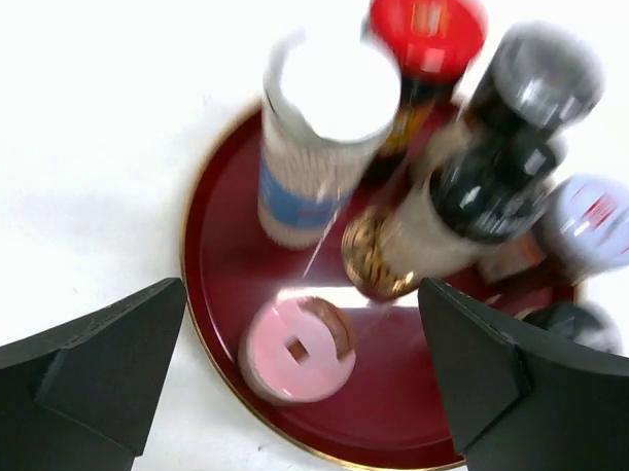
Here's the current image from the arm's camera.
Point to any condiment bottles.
(320, 145)
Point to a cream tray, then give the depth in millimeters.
I can't tell, because I don't see any cream tray.
